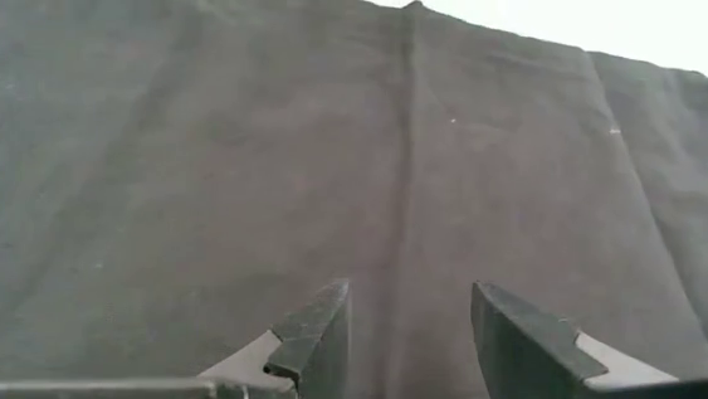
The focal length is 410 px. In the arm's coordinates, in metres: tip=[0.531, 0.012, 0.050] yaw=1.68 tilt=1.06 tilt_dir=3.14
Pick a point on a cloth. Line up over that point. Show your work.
Cloth: at (342, 164)
Where the gripper would land: (388, 341)
Error right in the picture: about -0.019 m
Error up in the picture: about 0.073 m
Picture right, in the arm's axes = (cos(yaw), sin(yaw)) = (cos(1.68), sin(1.68)) = (-0.109, 0.994)
Picture up, in the arm's axes = (-sin(yaw), cos(yaw)) = (-0.994, -0.109)
Move = error right * picture right + error up * picture up = -0.019 * (-0.109, 0.994) + 0.073 * (-0.994, -0.109) = (-0.070, -0.027) m
Goal = tip + move = (0.531, 0.012) + (-0.070, -0.027) = (0.461, -0.015) m
Distance to move = sqrt((-0.070)^2 + (-0.027)^2) = 0.075 m
Lined up before moving (within 0.02 m)? 0.075 >= 0.02, so no
